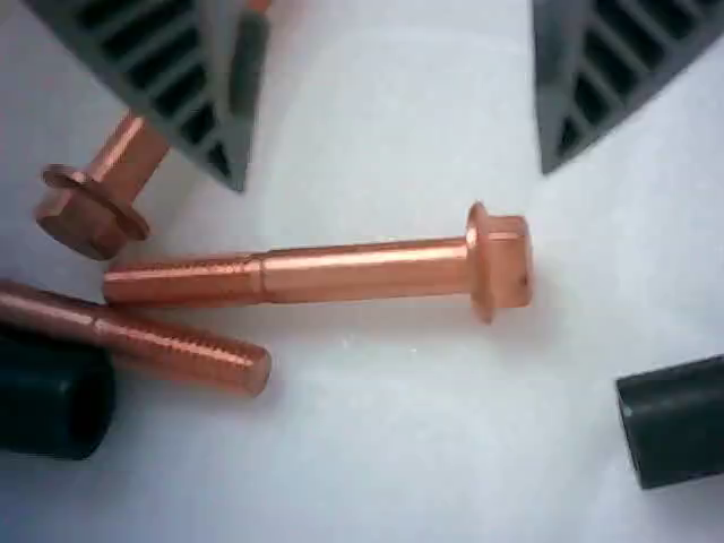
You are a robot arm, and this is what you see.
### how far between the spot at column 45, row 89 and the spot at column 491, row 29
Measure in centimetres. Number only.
15.7

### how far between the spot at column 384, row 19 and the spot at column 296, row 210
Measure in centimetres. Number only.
7.5

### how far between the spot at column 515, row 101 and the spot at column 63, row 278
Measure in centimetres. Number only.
17.5

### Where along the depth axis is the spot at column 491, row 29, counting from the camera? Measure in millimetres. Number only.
186

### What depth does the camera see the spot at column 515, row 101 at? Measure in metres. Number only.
0.188

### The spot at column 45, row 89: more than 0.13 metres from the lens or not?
yes

